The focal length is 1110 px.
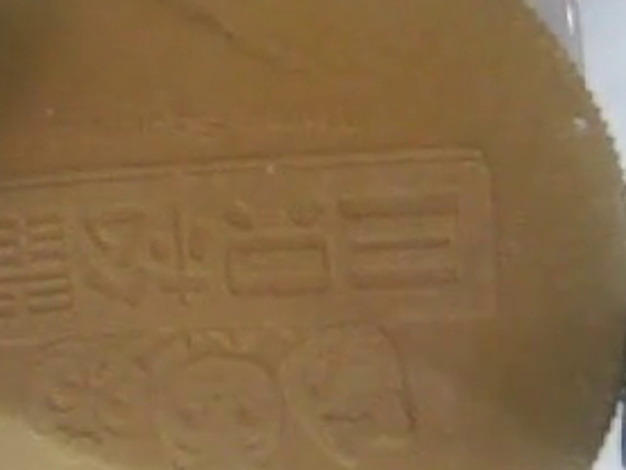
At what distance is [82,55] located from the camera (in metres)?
0.12

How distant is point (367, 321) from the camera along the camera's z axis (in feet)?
0.41

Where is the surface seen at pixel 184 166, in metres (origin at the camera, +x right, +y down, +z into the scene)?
(-0.014, -0.007, 0.119)

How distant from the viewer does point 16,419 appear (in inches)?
4.86

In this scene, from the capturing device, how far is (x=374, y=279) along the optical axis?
12.2 cm

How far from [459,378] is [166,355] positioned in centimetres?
3.2

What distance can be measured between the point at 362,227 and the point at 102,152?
0.03 m

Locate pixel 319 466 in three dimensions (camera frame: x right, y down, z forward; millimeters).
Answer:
(0, 25, 126)

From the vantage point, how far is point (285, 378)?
124mm

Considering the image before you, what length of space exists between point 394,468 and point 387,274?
2.1 cm

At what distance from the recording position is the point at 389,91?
0.12 m

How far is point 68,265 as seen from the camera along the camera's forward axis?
0.12 meters

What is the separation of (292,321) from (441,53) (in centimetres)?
3.3

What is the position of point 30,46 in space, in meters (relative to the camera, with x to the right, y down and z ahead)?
(-0.030, -0.020, 0.116)

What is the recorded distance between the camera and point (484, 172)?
0.12m

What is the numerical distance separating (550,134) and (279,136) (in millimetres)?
28

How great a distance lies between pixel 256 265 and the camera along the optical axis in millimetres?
122
